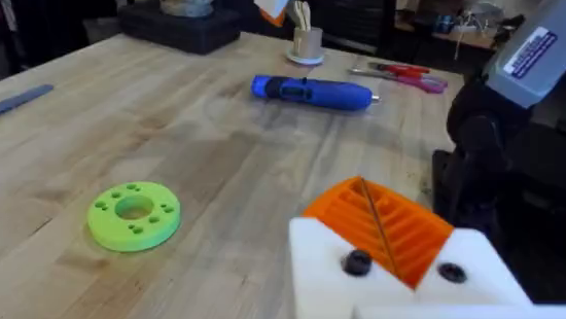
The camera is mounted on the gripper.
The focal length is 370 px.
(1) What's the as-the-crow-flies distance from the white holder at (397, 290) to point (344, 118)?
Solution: 54.9 centimetres
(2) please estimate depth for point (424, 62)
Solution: 188.7 centimetres
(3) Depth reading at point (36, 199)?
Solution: 39.9 centimetres
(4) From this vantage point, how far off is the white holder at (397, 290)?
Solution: 10.0 centimetres
